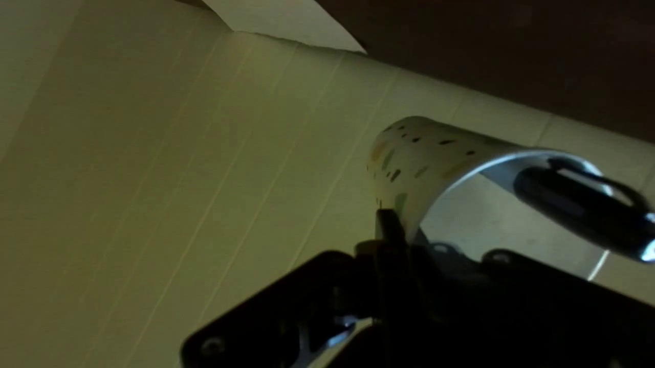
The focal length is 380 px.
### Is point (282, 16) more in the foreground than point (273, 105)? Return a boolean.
true

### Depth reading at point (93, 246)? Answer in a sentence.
Relative to the camera, point (93, 246) sits at a depth of 0.606 metres.

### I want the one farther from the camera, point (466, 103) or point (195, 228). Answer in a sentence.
Looking at point (466, 103) and point (195, 228), the one further back is point (195, 228).

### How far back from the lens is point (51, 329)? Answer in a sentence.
The distance between the lens and point (51, 329) is 0.617 metres.

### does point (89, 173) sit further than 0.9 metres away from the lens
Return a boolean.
false

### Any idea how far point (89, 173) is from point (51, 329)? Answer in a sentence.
distance from point (89, 173) to point (51, 329) is roughly 0.264 metres

